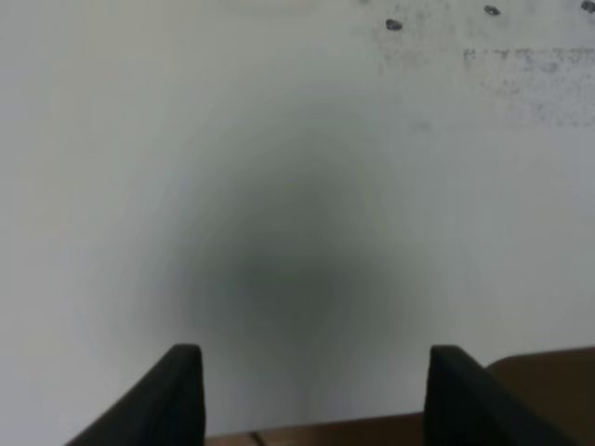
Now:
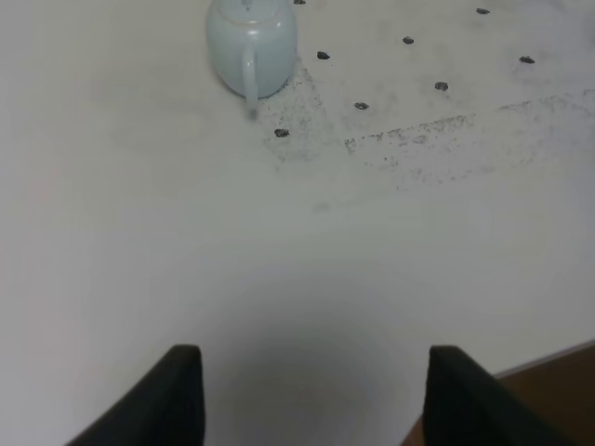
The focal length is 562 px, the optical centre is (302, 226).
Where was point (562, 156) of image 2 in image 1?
out of view
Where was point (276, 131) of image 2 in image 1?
[388, 22]
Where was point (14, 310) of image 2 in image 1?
[82, 171]
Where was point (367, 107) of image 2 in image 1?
[498, 13]
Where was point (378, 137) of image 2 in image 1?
[503, 54]
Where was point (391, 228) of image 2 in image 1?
[493, 167]
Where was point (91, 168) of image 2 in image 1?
[176, 23]
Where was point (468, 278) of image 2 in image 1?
[562, 241]
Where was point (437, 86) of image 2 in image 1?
[584, 6]
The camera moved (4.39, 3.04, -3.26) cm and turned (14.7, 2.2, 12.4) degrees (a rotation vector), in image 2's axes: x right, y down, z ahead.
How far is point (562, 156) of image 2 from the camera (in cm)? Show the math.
Same point in image 1: out of view, so can't triangulate
Estimated depth ≈ 43.0 cm
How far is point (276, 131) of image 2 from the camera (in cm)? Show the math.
Same point in image 1: (388, 22)
Lens distortion: small
Without the rotation = (388, 22) rotated by (-14.7, -2.2, -12.4) degrees = (334, 163)
Parallax in x = 334 - 276 = 58 px
Pixels from centre = 334 - 302 = 32 px
Depth = (focal length * move right - pixels from centre * move ahead) / parallax = (562 * 4.39 - 32 * (-3.26)) / 58 = (2467.18 - (-104.32)) / 58 = 2571.5 / 58 = 44.3 cm
